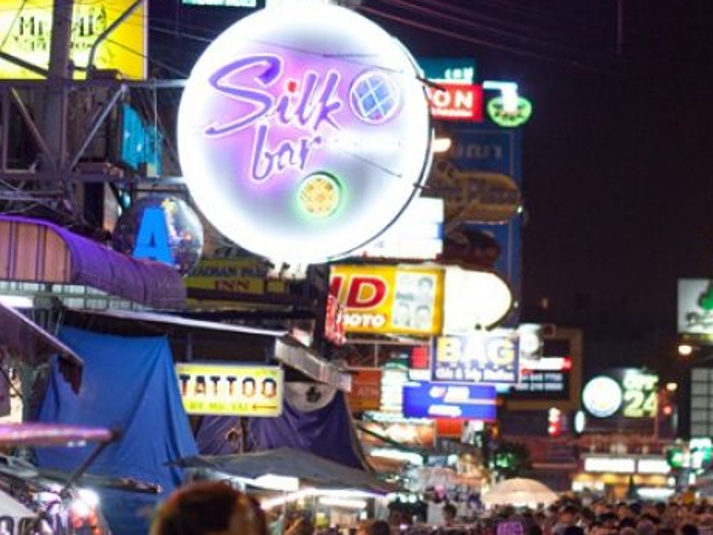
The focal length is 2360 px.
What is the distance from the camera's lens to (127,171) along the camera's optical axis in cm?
2451

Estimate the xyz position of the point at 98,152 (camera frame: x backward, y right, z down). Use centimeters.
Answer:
(-3309, -362, -161)

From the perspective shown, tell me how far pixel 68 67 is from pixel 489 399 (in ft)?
113

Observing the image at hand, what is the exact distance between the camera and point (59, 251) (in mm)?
19918

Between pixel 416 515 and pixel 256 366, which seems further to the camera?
pixel 416 515

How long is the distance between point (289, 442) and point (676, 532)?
328 inches

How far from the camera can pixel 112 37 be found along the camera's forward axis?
2948 cm

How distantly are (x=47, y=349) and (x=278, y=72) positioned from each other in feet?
14.4

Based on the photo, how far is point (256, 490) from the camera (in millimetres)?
30243

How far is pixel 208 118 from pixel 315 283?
70.9 feet

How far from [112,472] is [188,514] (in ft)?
58.0

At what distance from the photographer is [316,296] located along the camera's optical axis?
41709 millimetres

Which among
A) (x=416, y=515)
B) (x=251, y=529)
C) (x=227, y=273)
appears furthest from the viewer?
(x=416, y=515)

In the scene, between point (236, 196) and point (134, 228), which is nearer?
point (236, 196)

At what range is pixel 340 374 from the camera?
36.3 metres

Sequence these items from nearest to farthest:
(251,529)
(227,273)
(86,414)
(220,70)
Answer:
(251,529) → (220,70) → (86,414) → (227,273)

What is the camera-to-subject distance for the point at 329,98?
67.3 feet

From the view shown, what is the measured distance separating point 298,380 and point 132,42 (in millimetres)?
6400

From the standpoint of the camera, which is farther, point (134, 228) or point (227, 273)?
point (227, 273)

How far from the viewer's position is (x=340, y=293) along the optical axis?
125 feet

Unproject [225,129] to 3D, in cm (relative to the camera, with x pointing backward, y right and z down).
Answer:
(-2023, -112, -118)

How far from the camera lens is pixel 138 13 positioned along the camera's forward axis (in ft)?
95.4

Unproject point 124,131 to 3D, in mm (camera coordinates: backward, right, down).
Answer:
(-34017, -3342, -1967)
